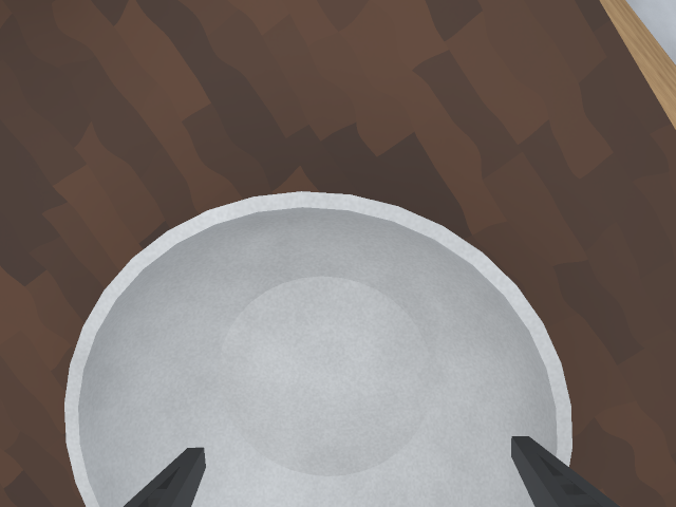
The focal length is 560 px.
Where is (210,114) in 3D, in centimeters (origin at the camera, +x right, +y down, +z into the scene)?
(-3.1, -3.4, 13.9)

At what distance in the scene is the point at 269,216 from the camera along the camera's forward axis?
11.8 cm

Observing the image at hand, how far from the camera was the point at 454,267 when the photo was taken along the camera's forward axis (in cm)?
12.1

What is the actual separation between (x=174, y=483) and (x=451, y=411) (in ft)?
0.24

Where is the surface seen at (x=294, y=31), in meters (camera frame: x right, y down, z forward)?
(-0.010, -0.053, 0.133)

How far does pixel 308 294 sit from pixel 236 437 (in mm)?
45

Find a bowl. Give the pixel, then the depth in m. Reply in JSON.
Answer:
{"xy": [314, 363], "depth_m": 0.147}

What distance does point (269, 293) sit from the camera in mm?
144

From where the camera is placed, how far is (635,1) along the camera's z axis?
69.8cm

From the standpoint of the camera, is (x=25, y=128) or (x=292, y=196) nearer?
(x=292, y=196)

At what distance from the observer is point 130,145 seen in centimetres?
14.2

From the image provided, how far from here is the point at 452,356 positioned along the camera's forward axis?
0.14 meters

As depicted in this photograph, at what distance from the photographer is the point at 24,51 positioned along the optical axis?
0.14 m

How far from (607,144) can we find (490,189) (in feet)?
0.10

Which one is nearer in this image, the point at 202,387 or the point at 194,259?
the point at 194,259

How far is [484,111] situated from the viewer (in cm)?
13.5
